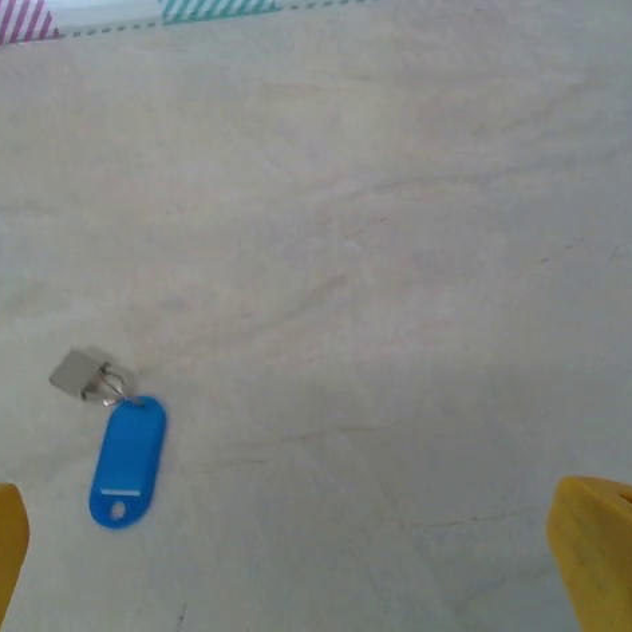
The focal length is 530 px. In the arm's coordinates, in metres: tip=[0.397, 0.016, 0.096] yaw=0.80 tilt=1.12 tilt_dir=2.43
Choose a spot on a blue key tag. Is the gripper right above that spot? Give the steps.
Blue key tag: pixel (126, 461)
Where the gripper would land: (316, 594)
Error right in the picture ≈ -0.065 m
Error up in the picture ≈ 0.043 m
Picture right, in the arm's axes = (cos(yaw), sin(yaw)) = (cos(0.80), sin(0.80)) = (0.697, 0.717)
Picture up, in the arm's axes = (-sin(yaw), cos(yaw)) = (-0.717, 0.697)
Move = error right × picture right + error up × picture up = -0.065 × (0.697, 0.717) + 0.043 × (-0.717, 0.697) = (-0.076, -0.017) m
New position = tip + move = (0.397, 0.016) + (-0.076, -0.017) = (0.321, -0.001) m
Length of the move = √((-0.076)² + (-0.017)²) = 0.078 m
Lined up (within 0.02 m)? 0.078 ≥ 0.02, so no
